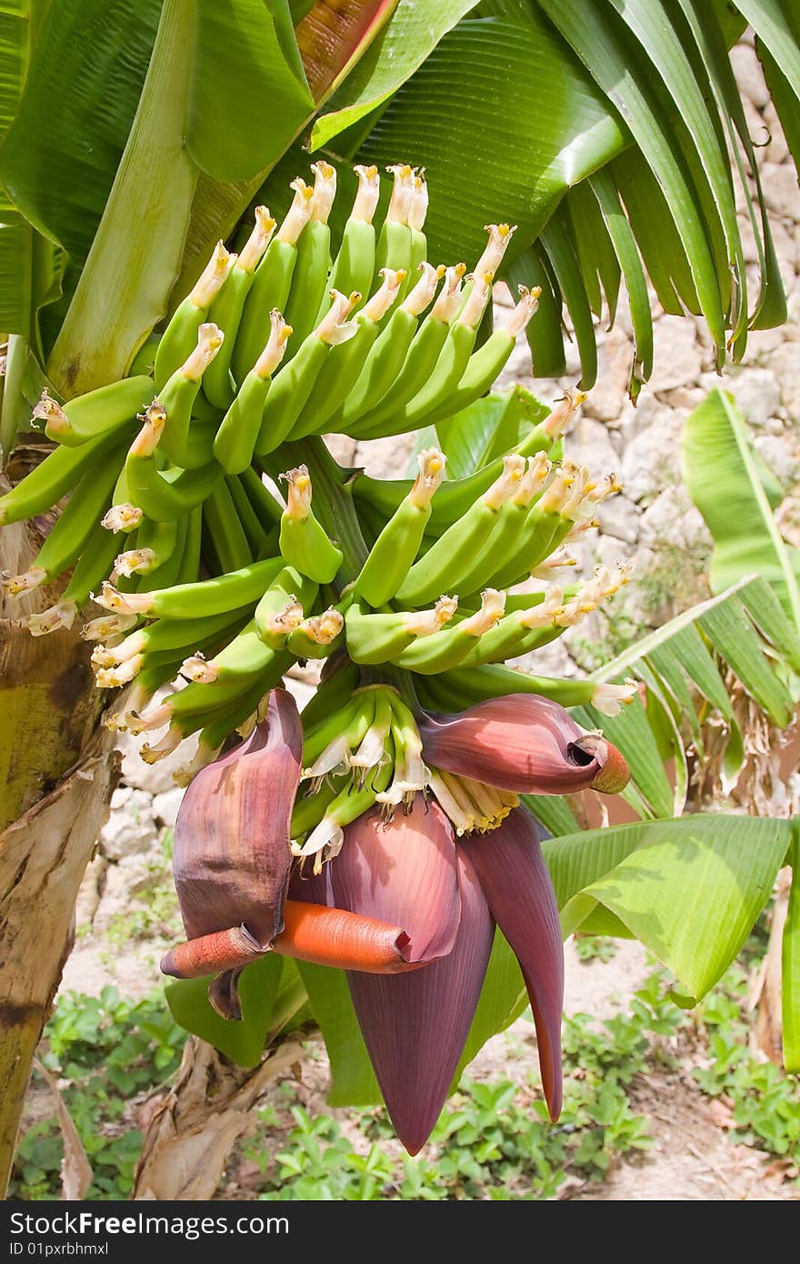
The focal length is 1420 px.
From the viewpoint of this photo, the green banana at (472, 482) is 28.7 inches away.
